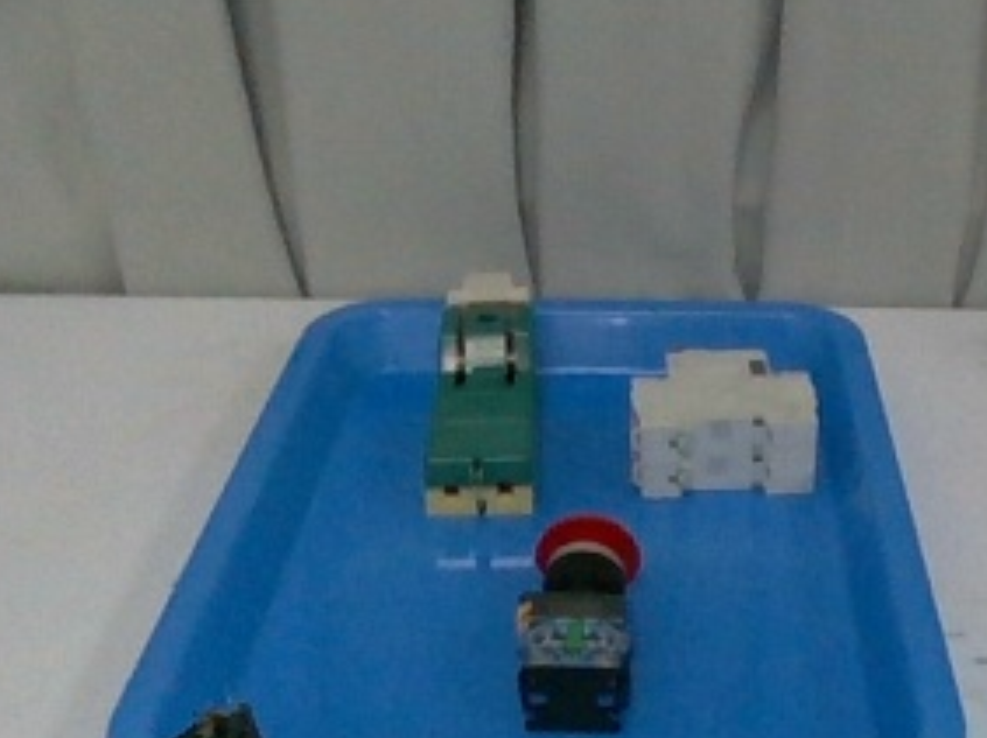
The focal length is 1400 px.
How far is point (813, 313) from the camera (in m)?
0.673
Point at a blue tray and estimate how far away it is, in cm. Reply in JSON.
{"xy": [337, 606], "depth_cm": 52.9}
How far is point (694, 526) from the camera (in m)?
0.577
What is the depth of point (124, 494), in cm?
59.1
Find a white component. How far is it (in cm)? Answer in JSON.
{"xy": [726, 421], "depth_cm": 58.0}
